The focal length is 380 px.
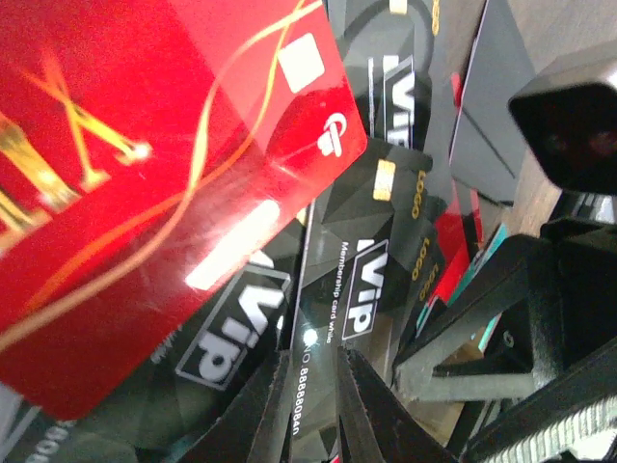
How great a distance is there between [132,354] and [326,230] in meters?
0.051

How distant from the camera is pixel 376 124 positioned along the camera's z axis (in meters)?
0.104

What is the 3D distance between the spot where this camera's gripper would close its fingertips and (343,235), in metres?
0.036

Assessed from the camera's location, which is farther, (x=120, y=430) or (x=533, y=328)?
(x=533, y=328)

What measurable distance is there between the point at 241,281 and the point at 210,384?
0.024m

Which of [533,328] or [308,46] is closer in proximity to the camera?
[308,46]

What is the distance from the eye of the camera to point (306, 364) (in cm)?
10.2

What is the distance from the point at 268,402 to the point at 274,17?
0.071 m

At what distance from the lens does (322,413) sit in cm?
11.3

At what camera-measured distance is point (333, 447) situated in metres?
0.124

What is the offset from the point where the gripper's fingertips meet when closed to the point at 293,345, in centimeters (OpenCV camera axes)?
(-0.5, -0.6, 0.2)

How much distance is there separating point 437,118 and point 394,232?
0.045m

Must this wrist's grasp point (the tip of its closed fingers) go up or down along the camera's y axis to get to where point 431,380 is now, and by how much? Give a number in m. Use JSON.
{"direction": "down", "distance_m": 0.020}

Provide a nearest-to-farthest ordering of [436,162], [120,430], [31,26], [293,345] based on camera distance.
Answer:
1. [31,26]
2. [120,430]
3. [293,345]
4. [436,162]

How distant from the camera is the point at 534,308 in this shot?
14.7 centimetres

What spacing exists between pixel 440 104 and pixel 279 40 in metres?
0.077

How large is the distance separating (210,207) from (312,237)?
31mm

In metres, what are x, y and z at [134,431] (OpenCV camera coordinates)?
(-0.034, 0.038, 0.072)

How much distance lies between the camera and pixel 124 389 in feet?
0.224

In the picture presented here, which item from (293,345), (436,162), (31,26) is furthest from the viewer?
(436,162)

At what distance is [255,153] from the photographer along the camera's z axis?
0.241 ft

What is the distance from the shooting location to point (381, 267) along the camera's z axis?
11.7 centimetres

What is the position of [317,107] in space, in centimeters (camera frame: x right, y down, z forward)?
(0.1, -2.8, 8.3)

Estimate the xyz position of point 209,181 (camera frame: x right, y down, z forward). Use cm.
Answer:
(-1.9, -1.0, 6.8)

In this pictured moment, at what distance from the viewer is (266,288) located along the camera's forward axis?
87 mm

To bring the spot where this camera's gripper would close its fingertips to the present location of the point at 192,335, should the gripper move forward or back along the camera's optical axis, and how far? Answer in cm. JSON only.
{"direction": "back", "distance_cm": 1.9}

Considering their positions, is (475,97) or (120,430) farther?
(475,97)
